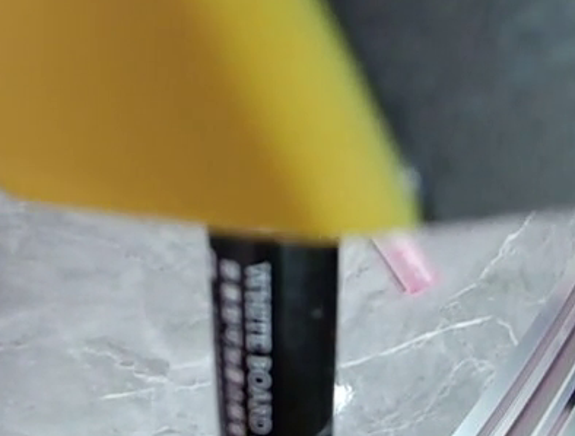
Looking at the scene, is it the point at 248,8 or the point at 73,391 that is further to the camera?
the point at 73,391

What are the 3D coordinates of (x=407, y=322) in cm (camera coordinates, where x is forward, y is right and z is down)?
(26.6, 5.3, 4.6)

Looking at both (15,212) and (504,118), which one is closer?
(504,118)

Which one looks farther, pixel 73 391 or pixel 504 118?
pixel 73 391

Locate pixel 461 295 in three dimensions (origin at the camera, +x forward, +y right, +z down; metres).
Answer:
(0.284, 0.083, 0.037)

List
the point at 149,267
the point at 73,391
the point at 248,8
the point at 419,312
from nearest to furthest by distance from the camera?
the point at 248,8, the point at 73,391, the point at 149,267, the point at 419,312

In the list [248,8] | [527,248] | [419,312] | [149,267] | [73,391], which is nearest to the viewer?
[248,8]

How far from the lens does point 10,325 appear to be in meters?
0.19

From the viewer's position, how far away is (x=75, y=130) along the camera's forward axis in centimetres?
3.6

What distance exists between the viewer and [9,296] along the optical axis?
0.19 metres

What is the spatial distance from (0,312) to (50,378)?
0.091 ft

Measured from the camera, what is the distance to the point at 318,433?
2.79 inches

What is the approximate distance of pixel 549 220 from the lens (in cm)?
32.7

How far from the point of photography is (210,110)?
30mm

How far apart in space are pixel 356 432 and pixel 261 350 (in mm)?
195

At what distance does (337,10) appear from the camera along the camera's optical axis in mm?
27

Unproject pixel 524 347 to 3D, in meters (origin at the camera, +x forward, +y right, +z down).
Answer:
(0.300, 0.124, 0.068)

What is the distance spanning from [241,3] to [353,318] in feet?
0.77

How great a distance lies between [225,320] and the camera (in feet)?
0.22

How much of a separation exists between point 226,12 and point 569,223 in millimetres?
354

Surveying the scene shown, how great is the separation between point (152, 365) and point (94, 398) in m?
0.03

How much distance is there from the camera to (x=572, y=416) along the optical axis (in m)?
0.31

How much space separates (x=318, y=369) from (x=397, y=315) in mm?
202
